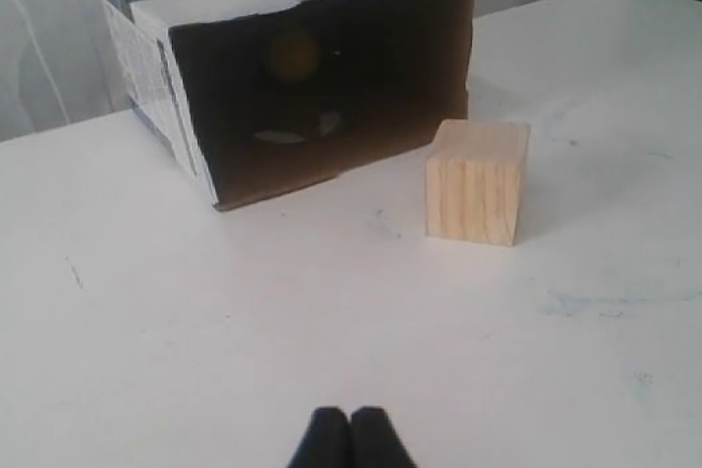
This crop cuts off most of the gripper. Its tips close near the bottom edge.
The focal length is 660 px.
Please report the left/right offset of the cube at x=478, y=162 from the gripper. I need it in mm. Answer in JSON. Count left as positive.
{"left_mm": -85}
Please report the left/right offset of the box at x=375, y=54 from the gripper. I need it in mm. Answer in JSON. Positive means left.
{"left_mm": -26}
Please report the left/right offset of the yellow tennis ball at x=294, y=50 from the gripper. I need it in mm. Answer in JSON. Positive means left.
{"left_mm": 33}
please estimate depth for the yellow tennis ball at x=294, y=50
I need it in mm. Answer in JSON.
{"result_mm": 465}
How far must I push the gripper forward so the fingertips line up with the cube at x=478, y=162 in mm? Answer in JSON.
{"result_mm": 312}
